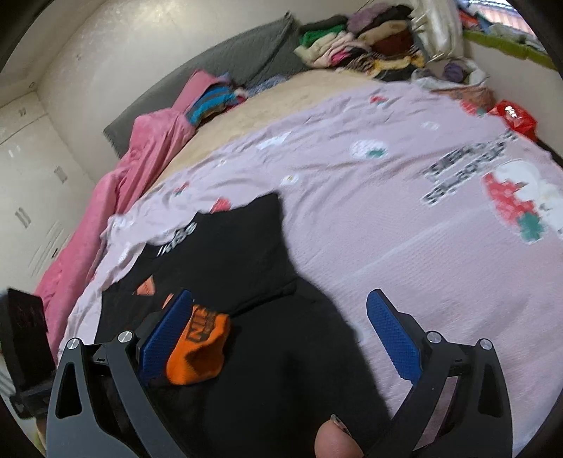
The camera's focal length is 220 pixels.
straight-line distance the pink blanket seen at (x=116, y=197) to the sweater seen at (x=239, y=254) (millimeters) = 910
farther target (the sweater seen at (x=239, y=254), the pink blanket seen at (x=116, y=197)) = pink blanket
measured depth of the point at (x=279, y=111) (millimeters) = 763
extra depth of the point at (x=178, y=155) over the point at (x=403, y=114) (millimeters) = 687
3D dist the point at (x=403, y=114) to the point at (x=433, y=315) (millimeters) = 421
measured depth of the point at (x=151, y=135) (millimeters) = 1026
the point at (x=267, y=262) observed depth (millimeters) = 239
